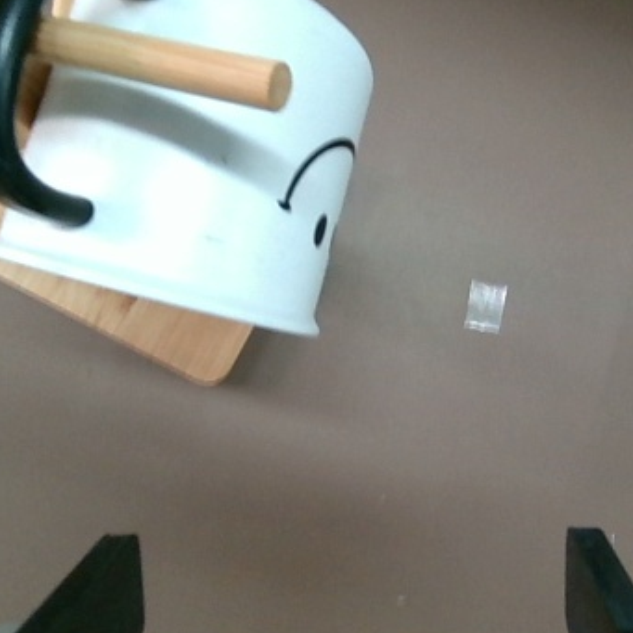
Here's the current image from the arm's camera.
[request] In a top-bottom mirrored copy of this photo, which side shows the white smiley-faced cup at (205, 177), left or right?
[reply] left
[request] If this photo were printed as a transparency, would the wooden rack peg at (158, 60) appear on the right or left when viewed face-up?
[reply] left
[request] To slide the wooden rack peg at (158, 60) toward the centre of the photo, which side of it should I push, right or left?
[reply] left
